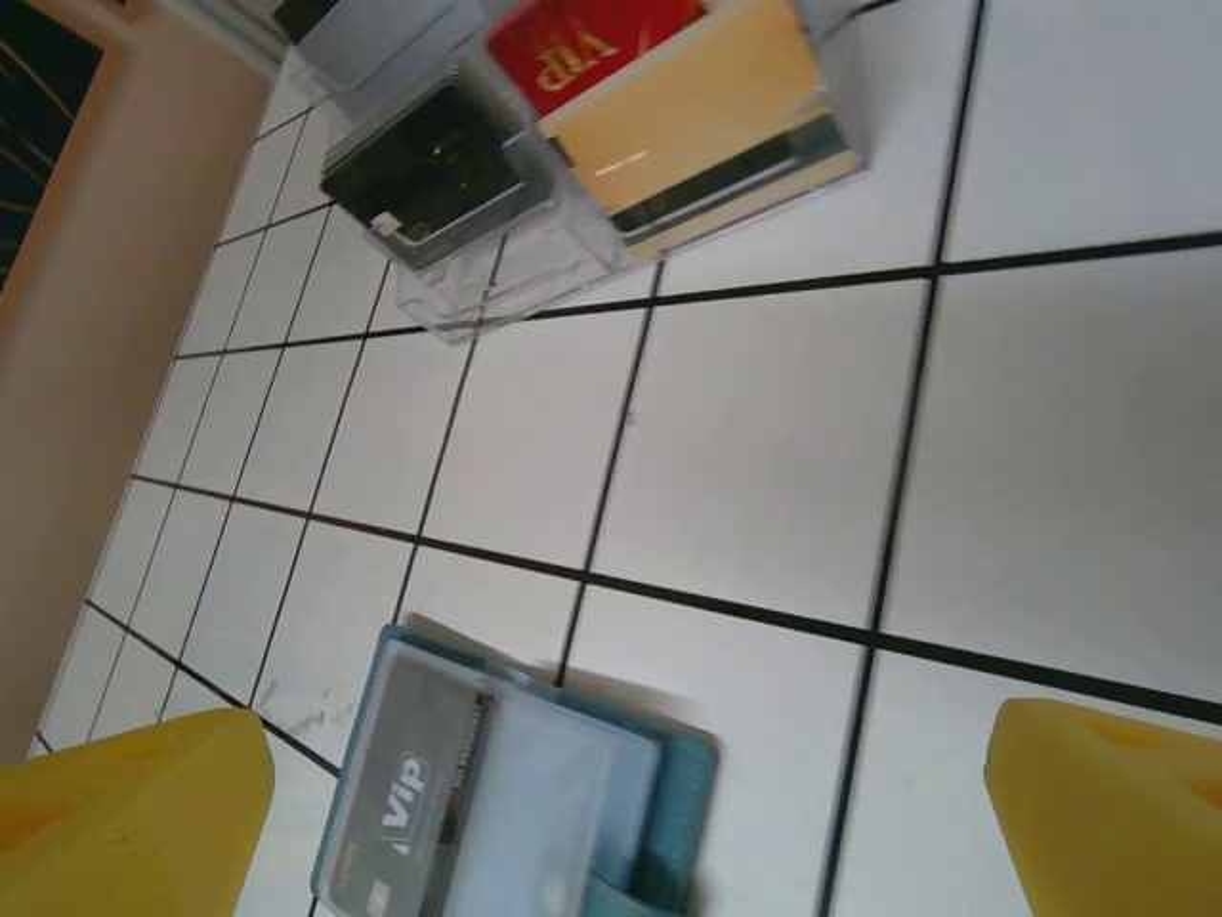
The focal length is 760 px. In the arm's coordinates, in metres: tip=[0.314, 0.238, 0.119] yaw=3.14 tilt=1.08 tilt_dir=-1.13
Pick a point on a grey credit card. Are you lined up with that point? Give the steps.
Grey credit card: at (401, 835)
Going straight down, the gripper lands at: (931, 779)
Error right in the image ≈ -0.174 m
Error up in the image ≈ -0.009 m
Image right, in the arm's axes = (cos(yaw), sin(yaw)) = (cos(3.14), sin(3.14)) = (-1.000, 0.002)
Image up, in the arm's axes = (-sin(yaw), cos(yaw)) = (-0.002, -1.000)
Move = error right × image right + error up × image up = -0.174 × (-1.000, 0.002) + (-0.009) × (-0.002, -1.000) = (0.174, 0.009) m
New position = tip + move = (0.314, 0.238) + (0.174, 0.009) = (0.488, 0.247) m
Length of the move = √(0.174² + 0.009²) = 0.174 m
Lined up (within 0.02 m)? 0.174 ≥ 0.02, so no
